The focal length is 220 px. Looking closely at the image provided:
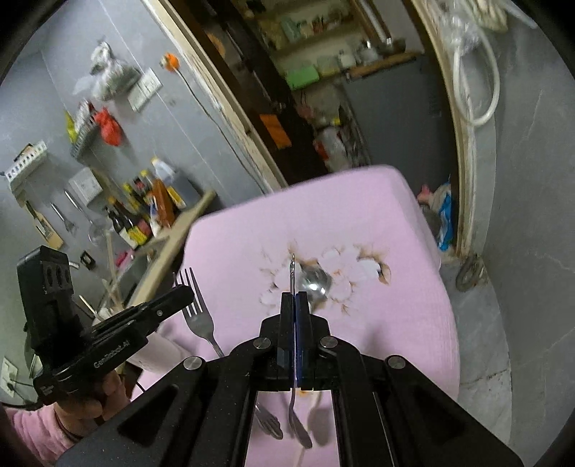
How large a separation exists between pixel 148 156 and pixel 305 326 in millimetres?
965

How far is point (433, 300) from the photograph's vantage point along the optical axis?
0.193 metres

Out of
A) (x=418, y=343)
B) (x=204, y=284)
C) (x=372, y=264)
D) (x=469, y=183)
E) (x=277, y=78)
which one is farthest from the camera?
(x=277, y=78)

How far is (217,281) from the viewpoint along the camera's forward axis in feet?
1.293

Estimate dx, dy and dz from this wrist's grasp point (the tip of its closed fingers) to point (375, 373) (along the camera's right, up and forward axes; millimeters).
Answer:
(30, -11, -64)

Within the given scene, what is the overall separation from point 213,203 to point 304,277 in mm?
679

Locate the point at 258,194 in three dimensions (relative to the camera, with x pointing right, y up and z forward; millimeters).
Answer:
(-112, 179, 817)

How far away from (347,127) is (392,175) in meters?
1.349

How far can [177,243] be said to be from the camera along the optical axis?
630mm

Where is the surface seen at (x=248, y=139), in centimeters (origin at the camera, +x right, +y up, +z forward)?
(-13.3, 34.0, 66.7)

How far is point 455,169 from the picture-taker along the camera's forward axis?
66.5 centimetres

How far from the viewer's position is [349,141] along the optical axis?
148.1 cm

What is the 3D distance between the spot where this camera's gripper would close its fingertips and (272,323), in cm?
3.2

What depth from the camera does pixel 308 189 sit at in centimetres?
43.2

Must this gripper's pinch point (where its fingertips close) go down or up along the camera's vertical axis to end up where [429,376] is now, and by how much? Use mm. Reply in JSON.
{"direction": "down", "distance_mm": 85}

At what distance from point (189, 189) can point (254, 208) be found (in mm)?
441

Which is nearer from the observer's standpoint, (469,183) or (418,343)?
(418,343)

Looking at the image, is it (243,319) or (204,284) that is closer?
(243,319)

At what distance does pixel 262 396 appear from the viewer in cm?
20.1

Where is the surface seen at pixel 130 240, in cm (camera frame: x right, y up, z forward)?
(-71.2, 0.7, 81.1)

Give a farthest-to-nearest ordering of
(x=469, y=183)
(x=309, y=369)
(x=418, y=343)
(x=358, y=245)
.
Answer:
(x=469, y=183) > (x=358, y=245) > (x=418, y=343) > (x=309, y=369)

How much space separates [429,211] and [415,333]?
1076 millimetres

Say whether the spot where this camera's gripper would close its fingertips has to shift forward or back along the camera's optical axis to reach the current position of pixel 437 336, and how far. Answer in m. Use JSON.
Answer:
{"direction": "forward", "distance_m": 0.036}

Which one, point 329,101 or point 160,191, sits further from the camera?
point 329,101

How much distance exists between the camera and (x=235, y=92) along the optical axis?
1.991 feet

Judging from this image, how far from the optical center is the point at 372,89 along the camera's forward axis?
29.02 inches

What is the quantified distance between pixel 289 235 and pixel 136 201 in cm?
82.0
